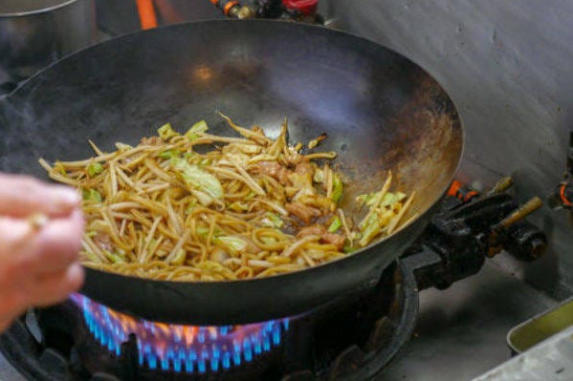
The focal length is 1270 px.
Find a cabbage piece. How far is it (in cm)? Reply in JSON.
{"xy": [198, 180], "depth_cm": 100.9}
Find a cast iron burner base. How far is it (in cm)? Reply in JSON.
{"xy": [288, 361], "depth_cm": 88.3}
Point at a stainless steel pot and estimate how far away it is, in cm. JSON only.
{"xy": [31, 12], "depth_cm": 115.3}
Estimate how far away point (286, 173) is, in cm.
102.1
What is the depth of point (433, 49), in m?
1.044
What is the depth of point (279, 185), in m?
1.016
